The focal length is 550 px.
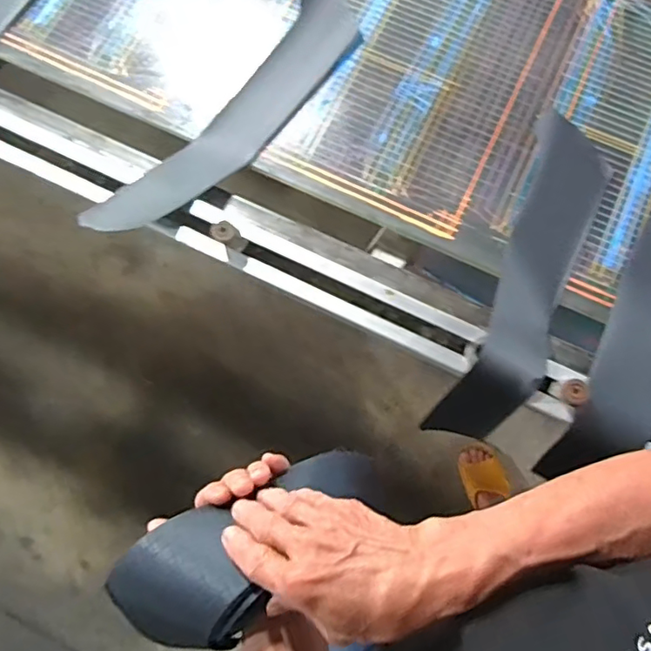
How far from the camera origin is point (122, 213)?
0.605m

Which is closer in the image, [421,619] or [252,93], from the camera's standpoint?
[421,619]

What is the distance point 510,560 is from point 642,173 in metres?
0.462

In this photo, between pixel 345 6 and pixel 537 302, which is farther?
pixel 345 6

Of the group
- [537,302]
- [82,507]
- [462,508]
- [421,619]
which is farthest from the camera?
[82,507]

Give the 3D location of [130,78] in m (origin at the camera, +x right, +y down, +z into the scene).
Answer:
(-0.233, -0.302, 0.677)

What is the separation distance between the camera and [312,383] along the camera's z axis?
4.332 ft

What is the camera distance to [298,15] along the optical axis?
26.25 inches

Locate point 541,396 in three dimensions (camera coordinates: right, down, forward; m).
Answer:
(0.214, 0.069, 0.533)

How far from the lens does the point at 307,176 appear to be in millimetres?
630

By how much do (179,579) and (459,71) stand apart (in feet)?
1.912

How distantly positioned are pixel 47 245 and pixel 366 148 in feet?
3.574

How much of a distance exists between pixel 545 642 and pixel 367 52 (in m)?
0.612

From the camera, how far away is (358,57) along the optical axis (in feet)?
2.111

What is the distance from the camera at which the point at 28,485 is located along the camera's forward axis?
135.7 centimetres

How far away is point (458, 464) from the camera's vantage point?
1.206 meters

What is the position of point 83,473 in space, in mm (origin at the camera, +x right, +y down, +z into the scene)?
(-519, 314, 1362)

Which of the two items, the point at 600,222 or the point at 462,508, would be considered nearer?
the point at 600,222

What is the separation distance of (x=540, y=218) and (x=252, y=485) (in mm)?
401

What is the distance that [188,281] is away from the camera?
1.372 m

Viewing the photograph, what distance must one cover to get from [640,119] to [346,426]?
3.012 feet

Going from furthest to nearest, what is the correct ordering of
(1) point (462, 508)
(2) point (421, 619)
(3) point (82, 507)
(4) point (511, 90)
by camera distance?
(3) point (82, 507) > (1) point (462, 508) > (4) point (511, 90) > (2) point (421, 619)

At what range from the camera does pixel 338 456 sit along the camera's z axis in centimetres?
52.2
